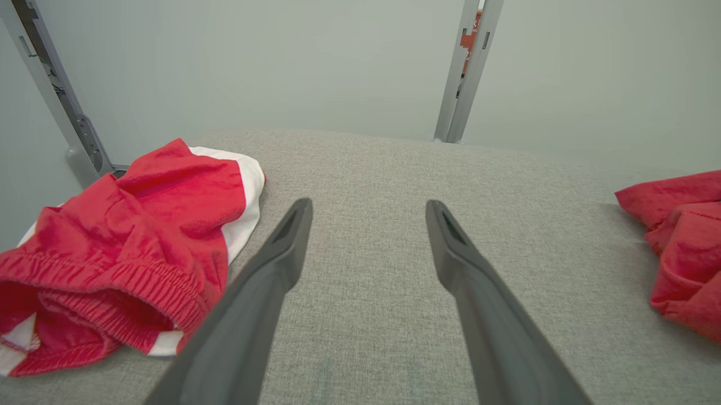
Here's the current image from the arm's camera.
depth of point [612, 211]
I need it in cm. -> Approximately 28.6 centimeters.
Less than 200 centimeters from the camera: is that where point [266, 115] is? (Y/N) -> Y
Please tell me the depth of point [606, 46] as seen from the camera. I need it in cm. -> Somewhere near 59.0 centimeters.
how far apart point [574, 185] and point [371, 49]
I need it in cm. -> Looks like 49.2 centimeters.
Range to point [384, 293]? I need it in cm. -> Around 19.4 centimeters.
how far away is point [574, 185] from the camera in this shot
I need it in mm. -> About 325 millimeters from the camera.
